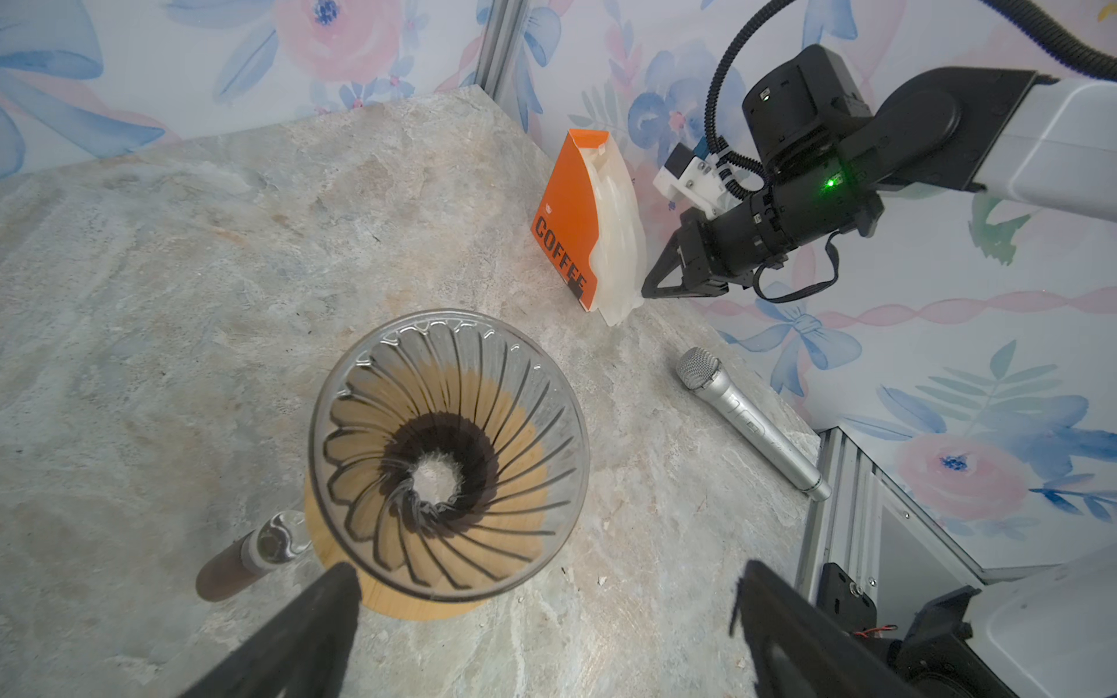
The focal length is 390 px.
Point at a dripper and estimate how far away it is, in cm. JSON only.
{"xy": [484, 388], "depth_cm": 20.2}
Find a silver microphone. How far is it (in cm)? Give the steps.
Position in the image: (743, 417)
Edge pixels: (683, 354), (827, 498)
Apparent span = sqrt((827 - 683)^2 + (498 - 354)^2) = 204 px
Physical span: about 23.8 cm
Depth = focal length * physical span / apparent span = 390 * 23.8 / 204 = 45.5 cm
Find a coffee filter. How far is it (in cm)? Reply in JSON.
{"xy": [621, 242], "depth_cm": 41.2}
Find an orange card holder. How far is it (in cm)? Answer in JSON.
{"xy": [568, 205], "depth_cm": 42.2}
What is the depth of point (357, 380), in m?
0.15
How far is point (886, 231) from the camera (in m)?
0.44
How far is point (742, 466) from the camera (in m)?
0.47
